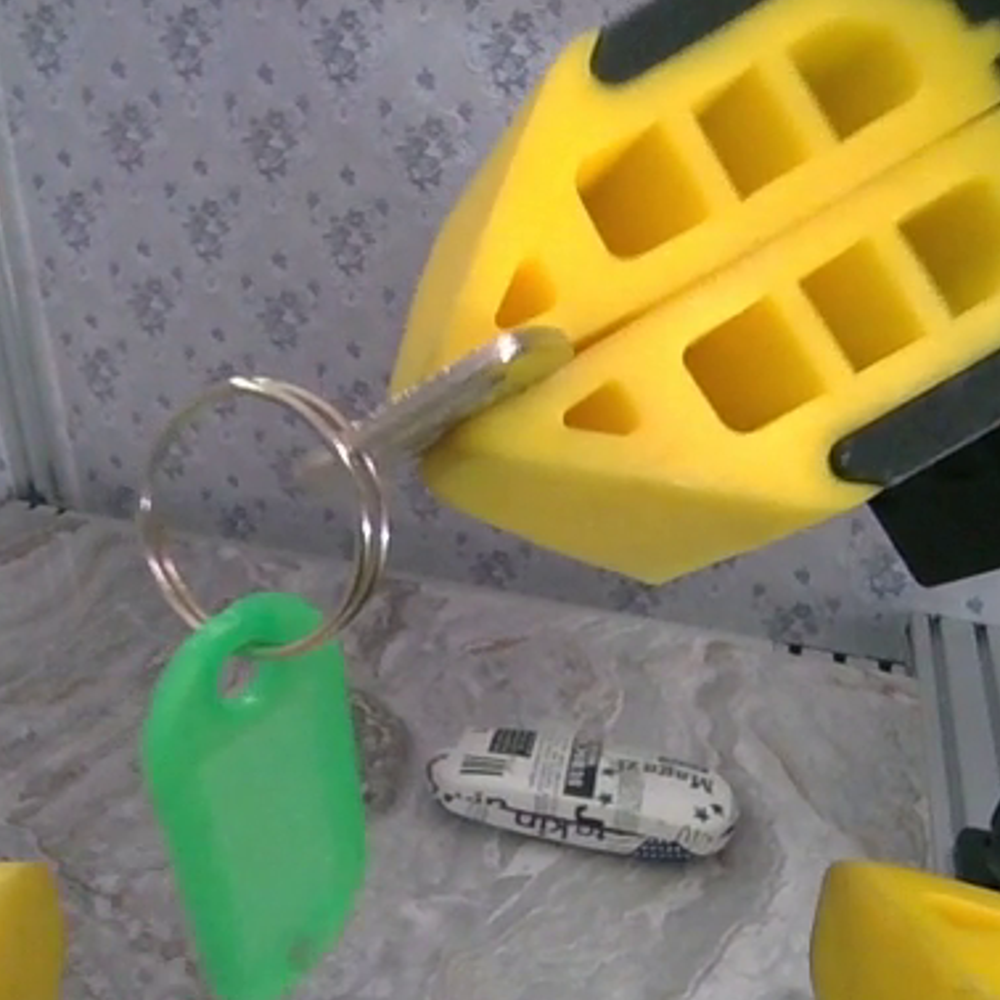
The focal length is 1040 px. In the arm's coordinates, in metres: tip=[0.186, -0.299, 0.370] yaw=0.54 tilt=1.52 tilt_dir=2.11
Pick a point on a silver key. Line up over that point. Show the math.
Silver key: pixel (464, 398)
Going straight down, the gripper lands: below the picture
Error right in the picture ~ 0.004 m
Error up in the picture ~ 0.018 m
Picture right, in the arm's axes = (cos(yaw), sin(yaw)) = (cos(0.54), sin(0.54)) = (0.858, 0.514)
Picture up, in the arm's axes = (-sin(yaw), cos(yaw)) = (-0.514, 0.858)
Move = error right * picture right + error up * picture up = 0.004 * (0.858, 0.514) + 0.018 * (-0.514, 0.858) = (-0.006, 0.017) m
New position = tip + move = (0.186, -0.299) + (-0.006, 0.017) = (0.180, -0.282) m
Distance to move = sqrt((-0.006)**2 + 0.017**2) = 0.018 m
Lined up before the move (within 0.02 m)? 0.018 < 0.02, so yes
